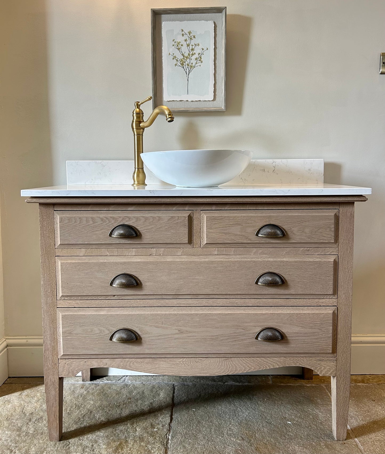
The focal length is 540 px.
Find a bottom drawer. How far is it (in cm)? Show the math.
Position in the image: (196, 329)
Opposite edges: (60, 331), (334, 329)
Size in pixels = √((334 - 60)² + (331 - 329)²) = 274 px
True size ≈ 84.9 cm
Depth = focal length · true size / size in pixels = 540 · 84.9 / 274 = 167.3 cm
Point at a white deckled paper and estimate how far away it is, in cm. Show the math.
Position in the image: (188, 60)
Opposite edges: (188, 21), (189, 100)
Size in pixels = √((189 - 188)² + (100 - 21)²) = 79 px
True size ≈ 30.1 cm
Depth = focal length · true size / size in pixels = 540 · 30.1 / 79 = 205.7 cm
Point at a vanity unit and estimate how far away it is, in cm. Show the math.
Position in the image: (196, 282)
Opposite edges: (43, 282), (351, 282)
Size in pixels = 351 - 43 = 308 px
True size ≈ 94.4 cm
Depth = focal length · true size / size in pixels = 540 · 94.4 / 308 = 165.5 cm
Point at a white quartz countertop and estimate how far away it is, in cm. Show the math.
Position in the image: (193, 191)
Opposite edges: (21, 191), (369, 188)
Size in pixels = √((369 - 21)² + (191 - 188)²) = 348 px
True size ≈ 104.1 cm
Depth = focal length · true size / size in pixels = 540 · 104.1 / 348 = 161.5 cm
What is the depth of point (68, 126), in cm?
209.7
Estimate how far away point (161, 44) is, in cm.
205.5
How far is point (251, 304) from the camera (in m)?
1.669
